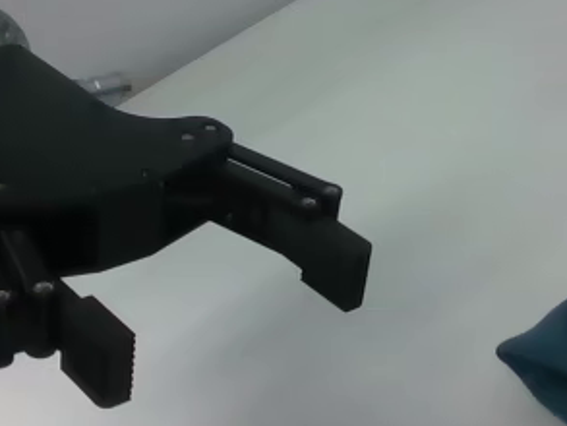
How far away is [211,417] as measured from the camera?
18.62 inches

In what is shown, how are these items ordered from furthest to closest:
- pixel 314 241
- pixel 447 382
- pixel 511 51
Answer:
pixel 511 51, pixel 447 382, pixel 314 241

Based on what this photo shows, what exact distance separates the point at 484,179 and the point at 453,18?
7.70 inches

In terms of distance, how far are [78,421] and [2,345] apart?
0.753ft

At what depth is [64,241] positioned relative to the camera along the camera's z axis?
31.7cm

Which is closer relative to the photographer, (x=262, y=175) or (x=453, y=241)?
(x=262, y=175)

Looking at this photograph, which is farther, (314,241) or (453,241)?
(453,241)

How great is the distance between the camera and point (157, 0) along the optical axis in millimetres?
835

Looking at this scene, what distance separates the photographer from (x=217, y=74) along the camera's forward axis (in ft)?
2.606

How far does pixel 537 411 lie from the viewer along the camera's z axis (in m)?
0.396

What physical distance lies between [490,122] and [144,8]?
1.140 ft

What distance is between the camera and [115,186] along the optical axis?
31.9cm

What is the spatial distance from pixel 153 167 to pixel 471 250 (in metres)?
0.194

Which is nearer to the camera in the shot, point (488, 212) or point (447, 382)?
point (447, 382)

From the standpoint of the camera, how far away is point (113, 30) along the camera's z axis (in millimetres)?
831

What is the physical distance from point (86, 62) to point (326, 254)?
53.2 centimetres

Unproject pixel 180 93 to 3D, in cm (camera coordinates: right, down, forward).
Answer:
(-7.0, -8.2, 79.9)

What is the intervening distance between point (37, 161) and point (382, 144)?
303 millimetres

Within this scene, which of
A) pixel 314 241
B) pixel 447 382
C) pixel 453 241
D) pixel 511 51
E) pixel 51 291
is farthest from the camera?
pixel 511 51

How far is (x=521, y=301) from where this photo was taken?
1.459 feet

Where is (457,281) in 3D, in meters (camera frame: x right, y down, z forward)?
(0.069, 0.027, 0.472)

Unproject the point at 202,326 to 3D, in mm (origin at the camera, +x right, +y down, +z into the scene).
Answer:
(-37, 51, 533)

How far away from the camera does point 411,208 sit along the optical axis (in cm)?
53.4
